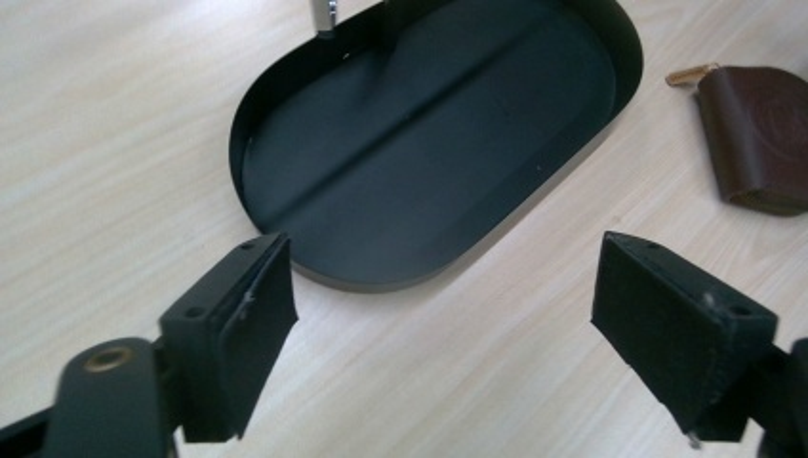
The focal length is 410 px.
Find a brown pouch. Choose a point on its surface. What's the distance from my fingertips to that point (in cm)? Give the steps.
Where the fingertips would meet: at (441, 252), depth: about 11.2 cm
Brown pouch: at (757, 134), depth: about 27.0 cm
Ahead = object depth - fingertip depth = 27.0 - 11.2 = 15.8 cm
Right of the fingertips: about 22.4 cm
Down from the fingertips: about -6.9 cm
Distance = sqrt(ahead^2 + right^2 + down^2) = sqrt(15.8^2 + 22.4^2 + (-6.9)^2) = 28.3 cm
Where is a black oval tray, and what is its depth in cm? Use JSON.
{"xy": [288, 124], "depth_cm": 25.3}
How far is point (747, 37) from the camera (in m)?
0.349
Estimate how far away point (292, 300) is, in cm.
9.5
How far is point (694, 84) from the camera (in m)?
0.319
